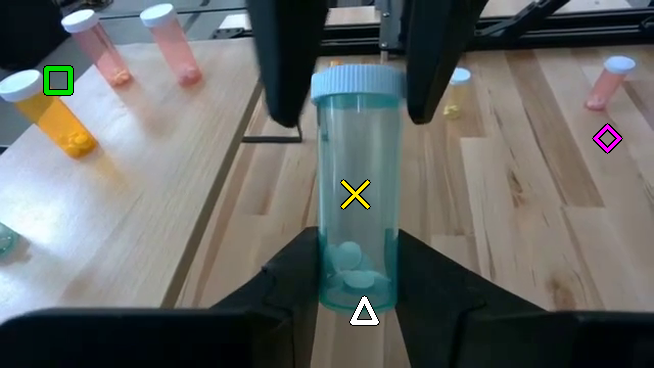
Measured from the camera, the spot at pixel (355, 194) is 0.090 m away.
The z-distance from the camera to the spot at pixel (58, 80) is 2.376 m.
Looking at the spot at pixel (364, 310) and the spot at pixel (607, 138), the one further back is the spot at pixel (607, 138).
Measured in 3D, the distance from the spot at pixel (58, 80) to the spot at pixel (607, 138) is 3.122 m.
